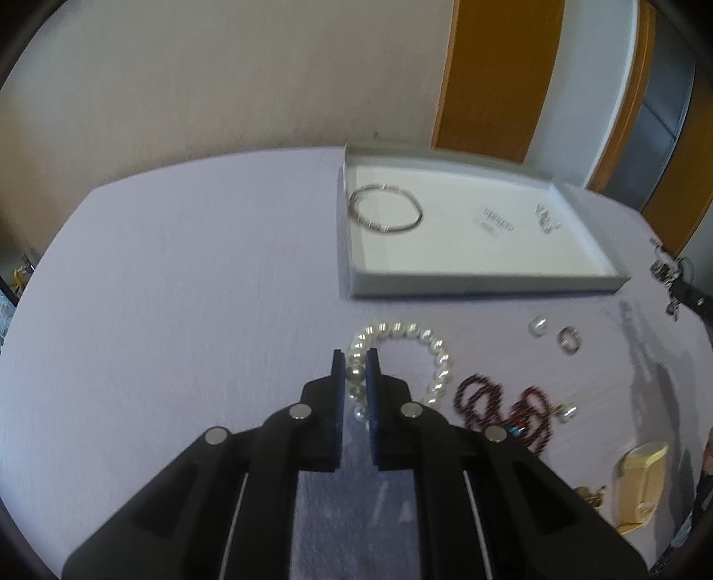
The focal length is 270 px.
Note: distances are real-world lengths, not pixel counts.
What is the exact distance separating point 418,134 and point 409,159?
99 millimetres

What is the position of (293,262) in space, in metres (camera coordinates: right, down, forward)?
(-0.047, -0.022, 0.203)

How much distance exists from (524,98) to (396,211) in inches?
11.57

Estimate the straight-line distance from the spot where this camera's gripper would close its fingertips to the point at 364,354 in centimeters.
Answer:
2.6

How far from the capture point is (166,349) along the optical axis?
153 millimetres

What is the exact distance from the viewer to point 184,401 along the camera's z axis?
0.133 m

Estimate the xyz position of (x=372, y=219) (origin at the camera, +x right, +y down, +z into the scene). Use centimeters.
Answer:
(1.5, -6.4, 23.5)

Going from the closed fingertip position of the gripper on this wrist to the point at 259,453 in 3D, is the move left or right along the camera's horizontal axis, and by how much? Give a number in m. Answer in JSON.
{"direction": "left", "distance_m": 0.024}

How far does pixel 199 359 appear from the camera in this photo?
0.152 metres

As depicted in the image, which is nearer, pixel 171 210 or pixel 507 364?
pixel 507 364

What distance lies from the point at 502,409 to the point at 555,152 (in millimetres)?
462

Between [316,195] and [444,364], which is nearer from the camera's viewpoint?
[444,364]

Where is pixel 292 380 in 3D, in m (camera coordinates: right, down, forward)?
(-0.037, 0.051, 0.149)

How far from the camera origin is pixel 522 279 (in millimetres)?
174

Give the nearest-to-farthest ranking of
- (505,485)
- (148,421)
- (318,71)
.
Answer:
(505,485), (148,421), (318,71)

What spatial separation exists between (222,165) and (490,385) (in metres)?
0.375

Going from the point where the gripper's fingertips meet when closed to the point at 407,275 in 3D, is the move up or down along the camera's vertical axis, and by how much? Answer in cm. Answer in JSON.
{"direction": "up", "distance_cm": 4.4}

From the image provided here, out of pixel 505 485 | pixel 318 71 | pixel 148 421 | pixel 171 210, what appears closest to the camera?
pixel 505 485

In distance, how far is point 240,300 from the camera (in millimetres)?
180

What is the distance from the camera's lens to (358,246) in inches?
8.44

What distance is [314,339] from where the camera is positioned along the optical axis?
16.6 centimetres

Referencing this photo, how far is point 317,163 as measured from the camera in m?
0.301

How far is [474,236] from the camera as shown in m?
0.231

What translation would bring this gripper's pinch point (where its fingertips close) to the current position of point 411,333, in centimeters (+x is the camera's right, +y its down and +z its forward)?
(3.5, -0.9, 3.8)

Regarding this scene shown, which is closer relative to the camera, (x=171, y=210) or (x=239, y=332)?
(x=239, y=332)

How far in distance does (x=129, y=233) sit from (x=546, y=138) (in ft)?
2.017

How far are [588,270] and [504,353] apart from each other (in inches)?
6.84
